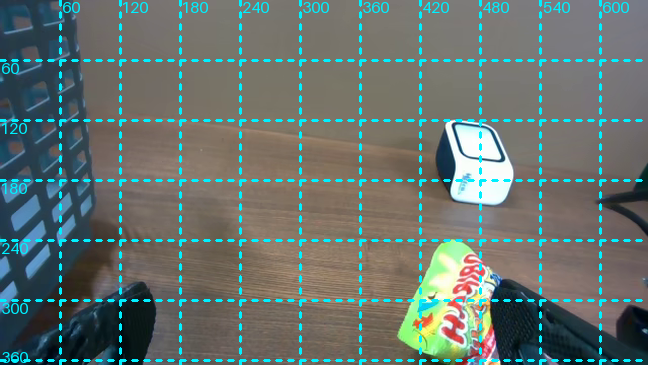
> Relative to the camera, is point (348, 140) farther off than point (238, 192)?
Yes
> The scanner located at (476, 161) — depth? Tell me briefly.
Somewhere near 0.474m.
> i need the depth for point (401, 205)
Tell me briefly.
0.466m from the camera.
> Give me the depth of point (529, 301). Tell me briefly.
The depth is 0.080m.
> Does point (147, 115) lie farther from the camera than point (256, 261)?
Yes
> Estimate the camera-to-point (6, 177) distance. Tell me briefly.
I'd say 0.197m.
